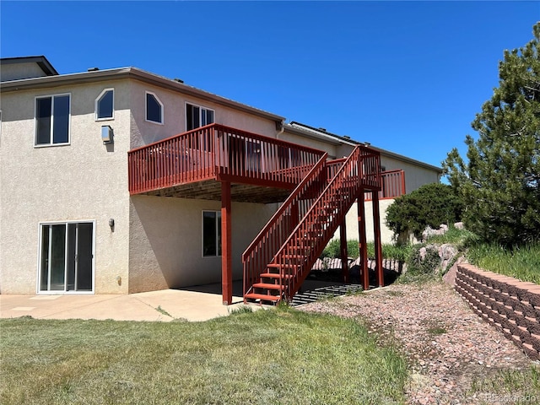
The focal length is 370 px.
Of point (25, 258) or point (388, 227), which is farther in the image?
point (388, 227)

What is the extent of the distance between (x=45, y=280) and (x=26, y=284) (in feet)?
1.96

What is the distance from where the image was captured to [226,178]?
8664 millimetres

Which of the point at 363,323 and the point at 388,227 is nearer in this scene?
the point at 363,323

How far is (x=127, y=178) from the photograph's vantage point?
1071 centimetres

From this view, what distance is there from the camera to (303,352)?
4512mm

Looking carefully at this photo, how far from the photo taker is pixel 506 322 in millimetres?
4988

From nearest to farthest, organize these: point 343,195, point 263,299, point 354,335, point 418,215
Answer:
point 354,335
point 263,299
point 343,195
point 418,215

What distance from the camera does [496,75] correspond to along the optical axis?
8508mm

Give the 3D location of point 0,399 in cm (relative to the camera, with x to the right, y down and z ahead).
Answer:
(-246, 180, 341)

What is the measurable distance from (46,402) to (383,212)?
12.8 meters

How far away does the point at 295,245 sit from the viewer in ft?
27.4

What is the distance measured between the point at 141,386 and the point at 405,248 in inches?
405

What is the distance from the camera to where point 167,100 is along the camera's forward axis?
1180 cm

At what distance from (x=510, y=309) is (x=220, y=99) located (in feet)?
35.3

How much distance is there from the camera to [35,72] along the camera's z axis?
13.0 metres

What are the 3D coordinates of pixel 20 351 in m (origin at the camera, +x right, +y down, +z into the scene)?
(-3.24, 1.94, 4.87)

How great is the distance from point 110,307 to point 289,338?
16.9 ft

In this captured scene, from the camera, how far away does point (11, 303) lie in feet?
30.7

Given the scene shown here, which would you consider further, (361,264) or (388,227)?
(388,227)

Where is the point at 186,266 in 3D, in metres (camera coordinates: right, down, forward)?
(-2.64, 2.00, 11.77)

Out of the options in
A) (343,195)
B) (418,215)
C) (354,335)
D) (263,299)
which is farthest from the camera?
(418,215)

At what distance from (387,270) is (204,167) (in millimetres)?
6842
